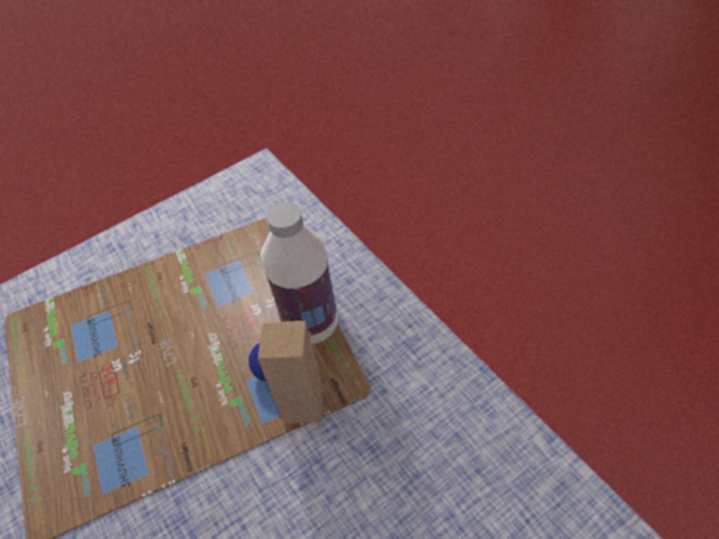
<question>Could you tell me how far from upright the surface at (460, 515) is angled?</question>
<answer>90 deg</answer>
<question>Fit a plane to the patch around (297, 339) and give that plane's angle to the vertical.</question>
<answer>89 deg</answer>
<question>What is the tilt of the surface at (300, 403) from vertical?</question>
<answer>0 deg</answer>
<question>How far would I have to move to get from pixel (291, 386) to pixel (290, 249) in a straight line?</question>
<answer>116 millimeters</answer>
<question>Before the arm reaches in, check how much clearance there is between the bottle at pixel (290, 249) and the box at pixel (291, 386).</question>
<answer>51 millimeters</answer>
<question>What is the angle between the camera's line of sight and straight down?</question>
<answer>39 deg</answer>
